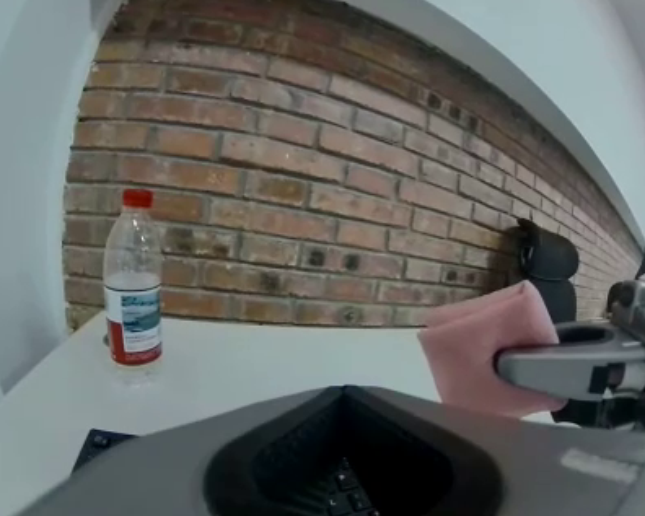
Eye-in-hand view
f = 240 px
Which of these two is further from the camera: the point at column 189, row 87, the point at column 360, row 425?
I think the point at column 189, row 87.
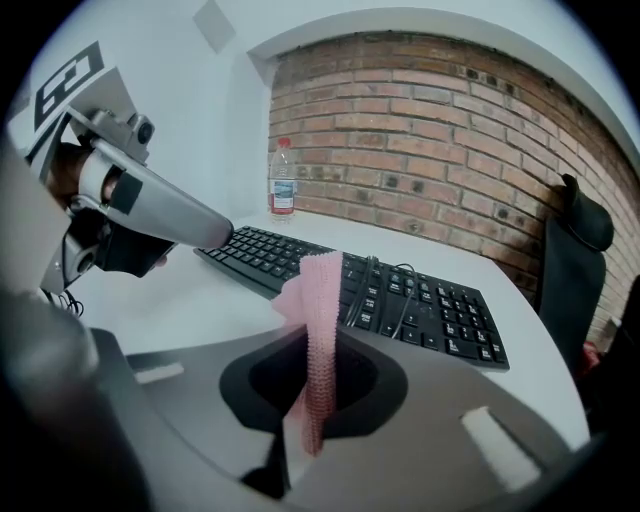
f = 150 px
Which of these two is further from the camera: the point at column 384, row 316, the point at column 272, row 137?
I think the point at column 272, row 137.
